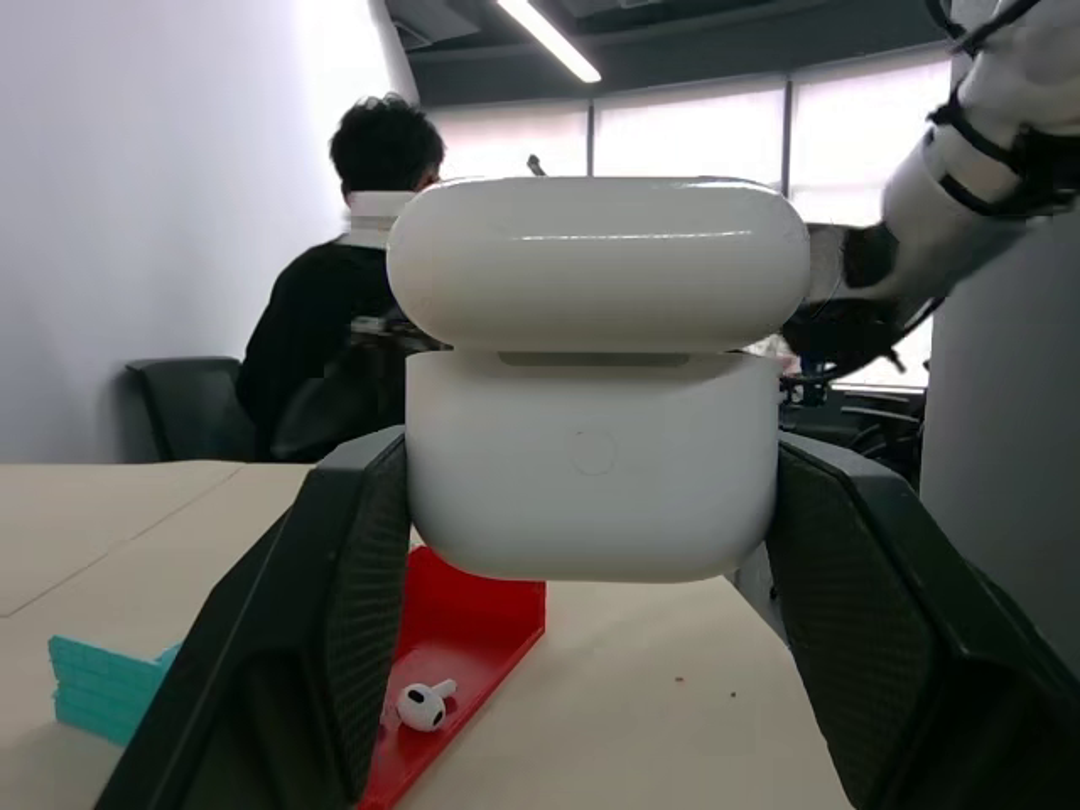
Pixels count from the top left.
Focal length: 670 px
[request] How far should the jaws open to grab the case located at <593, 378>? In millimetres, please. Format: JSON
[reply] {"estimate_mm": 50}
